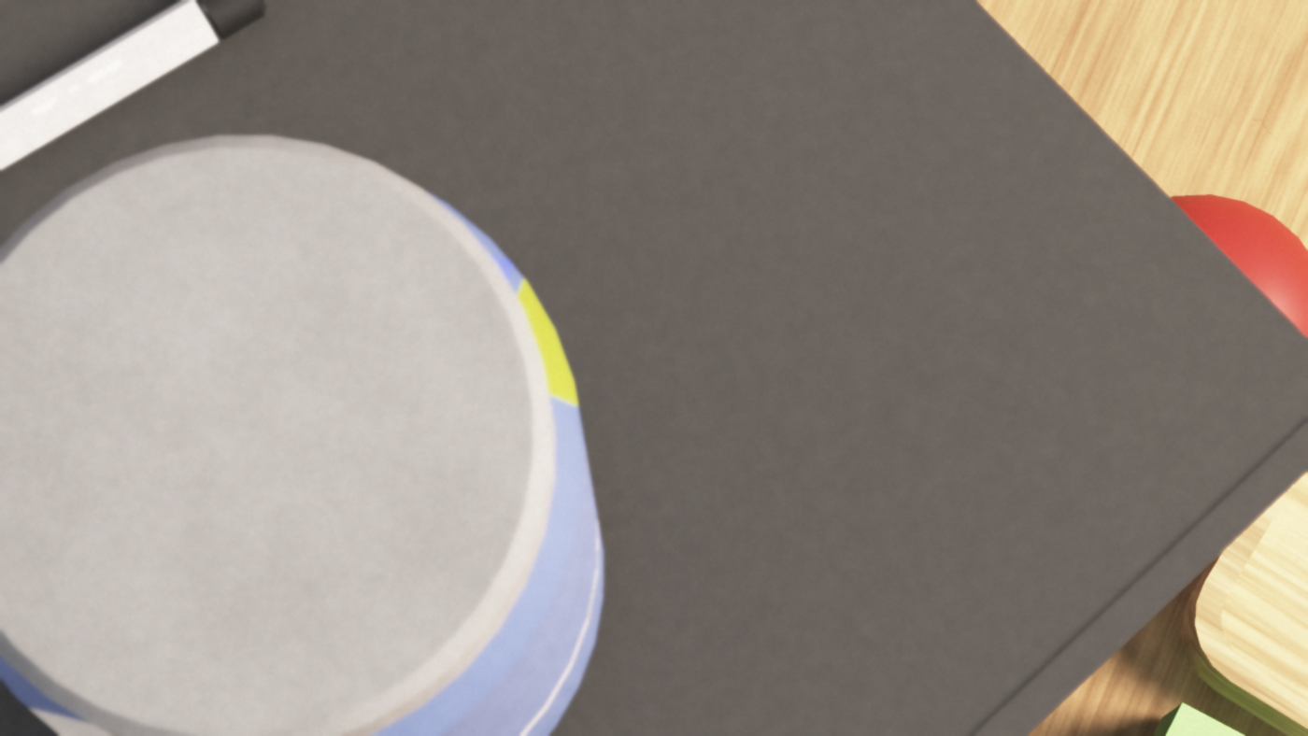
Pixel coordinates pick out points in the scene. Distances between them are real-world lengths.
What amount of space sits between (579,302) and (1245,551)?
0.315 metres

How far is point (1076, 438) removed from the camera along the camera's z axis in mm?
521

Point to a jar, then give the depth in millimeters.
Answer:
(284, 459), 396 millimeters

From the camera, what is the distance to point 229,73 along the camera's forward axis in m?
0.534

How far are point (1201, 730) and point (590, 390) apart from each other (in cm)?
29.9

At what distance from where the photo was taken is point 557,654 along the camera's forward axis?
452 millimetres

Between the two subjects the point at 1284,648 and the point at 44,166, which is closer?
the point at 44,166

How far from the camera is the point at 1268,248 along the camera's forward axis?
2.565ft

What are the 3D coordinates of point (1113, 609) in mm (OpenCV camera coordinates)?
(69, 36, 516)

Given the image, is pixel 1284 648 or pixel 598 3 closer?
pixel 598 3

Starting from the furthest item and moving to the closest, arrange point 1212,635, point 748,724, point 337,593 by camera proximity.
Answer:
point 1212,635 → point 748,724 → point 337,593

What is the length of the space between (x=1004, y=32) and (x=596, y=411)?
0.088 m

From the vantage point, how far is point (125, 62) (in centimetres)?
52.6

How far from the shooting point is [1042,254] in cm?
52.7

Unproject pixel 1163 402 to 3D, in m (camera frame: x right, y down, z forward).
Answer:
(0.078, 0.005, 0.522)

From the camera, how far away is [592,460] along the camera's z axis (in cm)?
52.2

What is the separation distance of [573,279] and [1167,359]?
3.62 inches

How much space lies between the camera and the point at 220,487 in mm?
396
